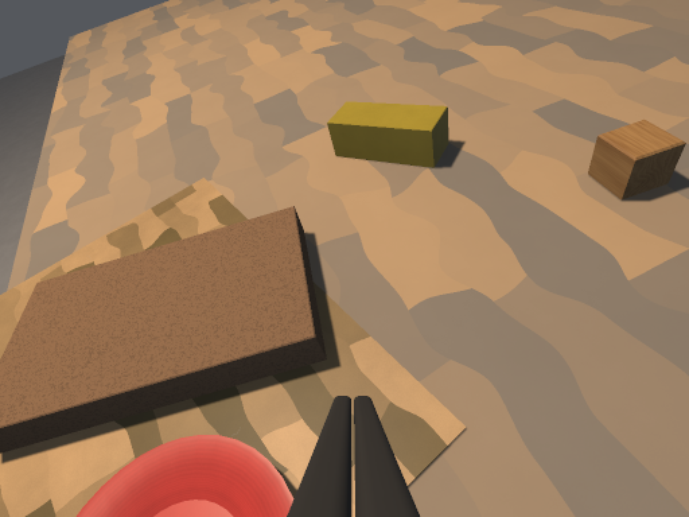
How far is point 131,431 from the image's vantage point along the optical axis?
265mm

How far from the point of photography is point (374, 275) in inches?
12.27

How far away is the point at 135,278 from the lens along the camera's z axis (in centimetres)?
32.2

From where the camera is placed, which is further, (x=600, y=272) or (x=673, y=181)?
(x=673, y=181)

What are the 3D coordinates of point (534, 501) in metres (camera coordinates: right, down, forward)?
(0.091, 0.116, 0.194)

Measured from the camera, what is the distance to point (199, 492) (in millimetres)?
223

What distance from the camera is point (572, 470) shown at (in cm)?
19.9

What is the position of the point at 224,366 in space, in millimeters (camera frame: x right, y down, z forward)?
(-75, 67, 252)

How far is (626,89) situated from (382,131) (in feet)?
0.822

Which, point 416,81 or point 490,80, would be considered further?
point 416,81

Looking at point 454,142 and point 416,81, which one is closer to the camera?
point 454,142

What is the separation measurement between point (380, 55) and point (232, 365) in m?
0.512

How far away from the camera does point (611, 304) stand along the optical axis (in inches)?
9.97

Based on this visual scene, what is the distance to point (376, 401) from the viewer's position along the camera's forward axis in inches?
9.54

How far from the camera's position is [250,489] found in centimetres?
21.3

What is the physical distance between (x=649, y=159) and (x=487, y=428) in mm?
221

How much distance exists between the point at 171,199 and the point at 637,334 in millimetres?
432
